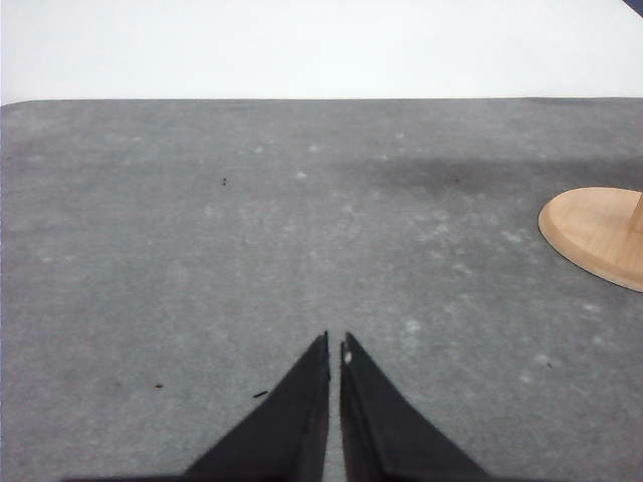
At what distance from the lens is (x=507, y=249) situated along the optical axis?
1.215 feet

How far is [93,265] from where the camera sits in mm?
340

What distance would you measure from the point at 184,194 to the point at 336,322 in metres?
0.226

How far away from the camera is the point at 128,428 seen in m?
0.229

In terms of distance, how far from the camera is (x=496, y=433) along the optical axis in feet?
0.757

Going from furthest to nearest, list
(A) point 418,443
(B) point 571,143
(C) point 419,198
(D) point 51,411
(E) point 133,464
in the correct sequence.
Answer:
(B) point 571,143
(C) point 419,198
(D) point 51,411
(E) point 133,464
(A) point 418,443

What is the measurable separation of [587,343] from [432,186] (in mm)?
223

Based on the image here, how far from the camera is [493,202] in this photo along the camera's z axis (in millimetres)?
436

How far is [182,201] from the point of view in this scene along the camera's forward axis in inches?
16.76

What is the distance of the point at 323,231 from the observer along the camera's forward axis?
0.388 m

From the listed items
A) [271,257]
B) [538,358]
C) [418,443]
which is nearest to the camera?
[418,443]

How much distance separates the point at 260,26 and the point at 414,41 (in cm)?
22.3

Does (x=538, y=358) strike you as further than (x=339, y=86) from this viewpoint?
No

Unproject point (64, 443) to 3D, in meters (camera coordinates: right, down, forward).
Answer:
(-0.130, 0.098, 0.221)

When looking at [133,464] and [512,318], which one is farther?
[512,318]

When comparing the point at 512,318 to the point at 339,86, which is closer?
the point at 512,318

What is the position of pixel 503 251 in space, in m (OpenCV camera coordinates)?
(0.136, 0.009, 0.367)

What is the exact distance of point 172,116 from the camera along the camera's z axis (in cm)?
62.4

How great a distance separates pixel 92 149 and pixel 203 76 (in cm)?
22.1

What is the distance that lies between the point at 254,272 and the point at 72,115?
448mm

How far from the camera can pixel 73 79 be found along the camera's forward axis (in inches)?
26.24

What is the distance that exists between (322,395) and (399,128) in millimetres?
547

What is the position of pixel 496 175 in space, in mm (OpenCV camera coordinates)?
(173, -69, 487)
